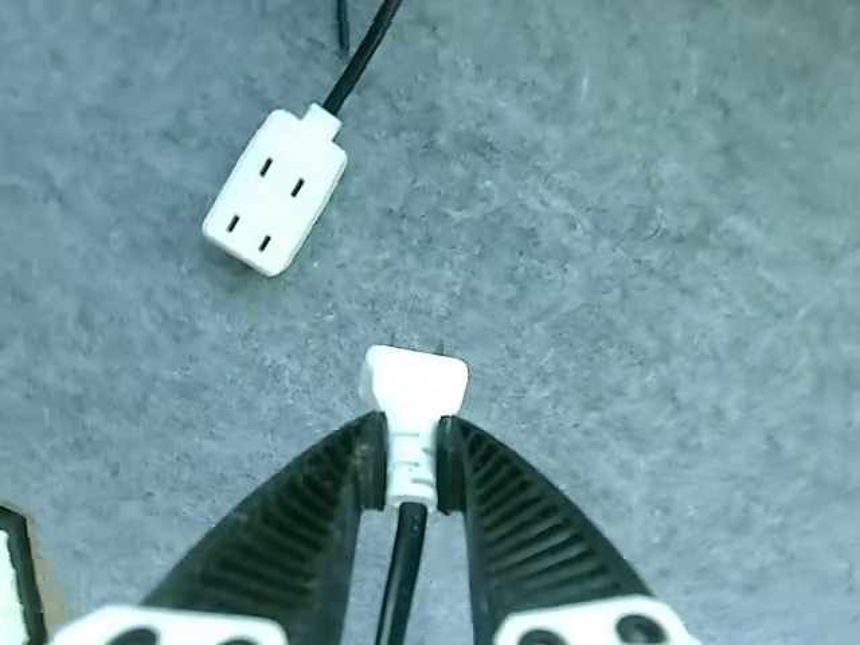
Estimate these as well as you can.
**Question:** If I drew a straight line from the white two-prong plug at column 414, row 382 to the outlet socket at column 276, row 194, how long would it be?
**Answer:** 102 mm

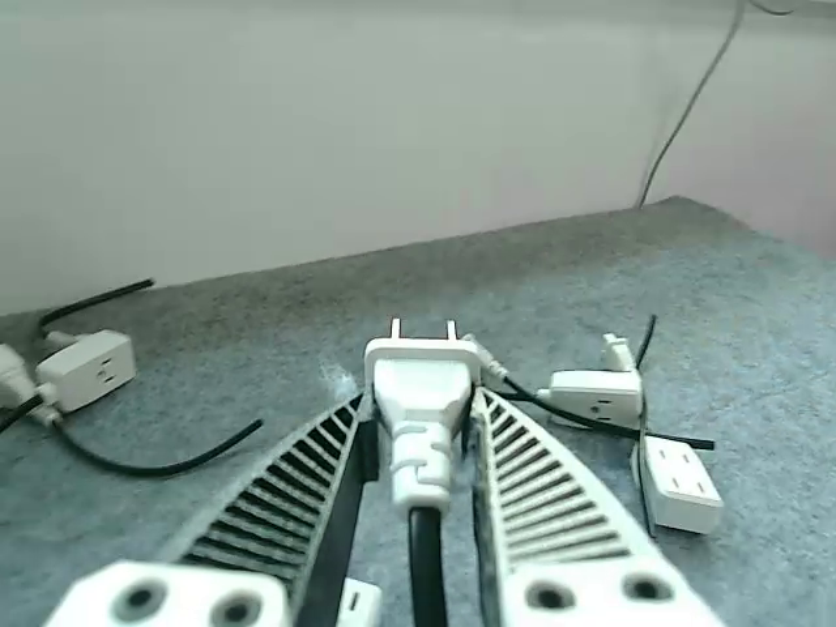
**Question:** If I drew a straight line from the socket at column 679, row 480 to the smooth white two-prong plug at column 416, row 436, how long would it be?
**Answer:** 212 mm

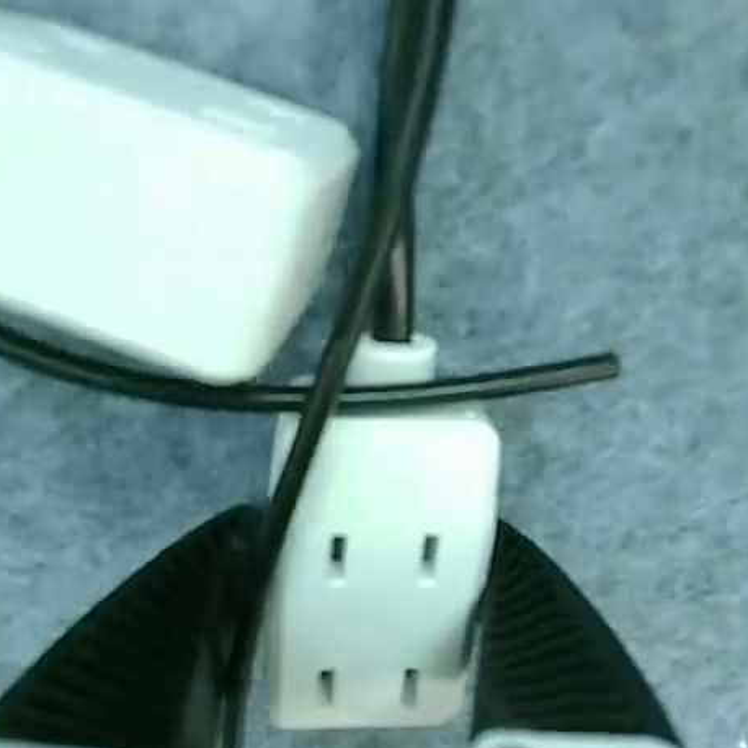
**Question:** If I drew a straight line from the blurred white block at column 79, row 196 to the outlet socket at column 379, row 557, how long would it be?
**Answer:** 60 mm

